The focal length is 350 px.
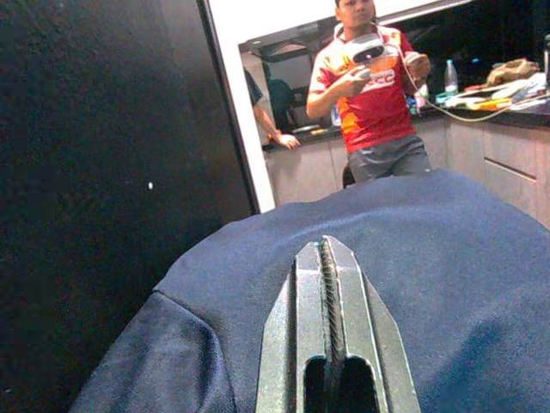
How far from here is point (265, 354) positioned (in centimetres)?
6.7

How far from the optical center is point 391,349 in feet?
0.22

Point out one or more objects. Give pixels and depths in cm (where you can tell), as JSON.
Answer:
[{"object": "dark wall", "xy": [94, 172]}, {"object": "navy garment", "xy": [448, 258], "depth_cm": 11.9}]

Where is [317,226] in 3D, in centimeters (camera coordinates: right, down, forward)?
(1.6, 0.8, 13.7)

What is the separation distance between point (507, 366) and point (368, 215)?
63 millimetres

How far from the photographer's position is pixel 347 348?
66 mm

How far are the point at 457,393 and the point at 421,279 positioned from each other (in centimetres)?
3.4

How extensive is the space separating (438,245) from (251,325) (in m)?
0.07

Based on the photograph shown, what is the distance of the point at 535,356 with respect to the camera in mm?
97

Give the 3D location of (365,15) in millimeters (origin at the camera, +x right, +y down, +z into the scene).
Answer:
(356, -764, 1402)

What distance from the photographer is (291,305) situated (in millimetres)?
76

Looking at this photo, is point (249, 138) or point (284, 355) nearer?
point (284, 355)

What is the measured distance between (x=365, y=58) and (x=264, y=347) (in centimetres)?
155.5

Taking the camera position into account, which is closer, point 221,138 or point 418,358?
point 418,358

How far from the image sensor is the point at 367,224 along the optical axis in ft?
0.44

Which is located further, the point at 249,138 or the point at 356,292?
the point at 249,138

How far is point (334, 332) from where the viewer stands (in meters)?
0.07

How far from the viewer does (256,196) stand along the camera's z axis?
3.630 ft
